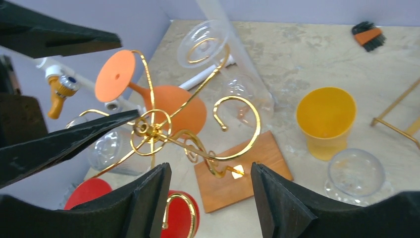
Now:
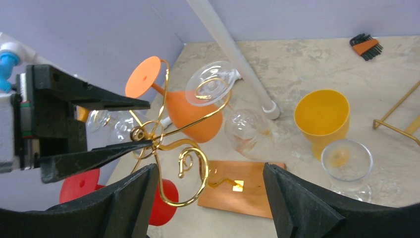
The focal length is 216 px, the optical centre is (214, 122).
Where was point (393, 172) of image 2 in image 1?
[388, 172]
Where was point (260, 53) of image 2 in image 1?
[255, 36]
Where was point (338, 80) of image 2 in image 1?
[337, 71]
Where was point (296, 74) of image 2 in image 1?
[293, 62]
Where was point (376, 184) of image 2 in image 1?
[370, 183]
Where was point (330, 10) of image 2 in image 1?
out of view
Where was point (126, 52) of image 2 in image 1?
[105, 28]
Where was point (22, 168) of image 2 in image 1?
moved
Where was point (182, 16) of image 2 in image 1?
out of view
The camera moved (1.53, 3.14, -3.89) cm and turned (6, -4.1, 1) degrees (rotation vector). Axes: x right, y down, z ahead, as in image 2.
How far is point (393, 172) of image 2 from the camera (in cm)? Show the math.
Same point in image 1: (388, 172)
Lens distortion: small
With the camera's turn undone = (388, 172) rotated by (-6, 4.1, -1) degrees = (422, 197)
Disparity in x = 422 - 393 = 29 px
Pixels from centre = 422 - 214 = 208 px
Depth = (focal length * move right - pixels from centre * move ahead) / disparity = (216 * 1.53 - 208 * (-3.89)) / 29 = (330.48 - (-809.12)) / 29 = 1139.6 / 29 = 39.3 cm
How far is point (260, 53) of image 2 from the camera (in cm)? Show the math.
Same point in image 1: (255, 36)
Lens distortion: small
With the camera's turn undone = (255, 36) rotated by (-6, 4.1, -1) degrees = (268, 59)
Disparity in x = 268 - 260 = 8 px, too small to triangulate
Estimated depth ~ 69.3 cm
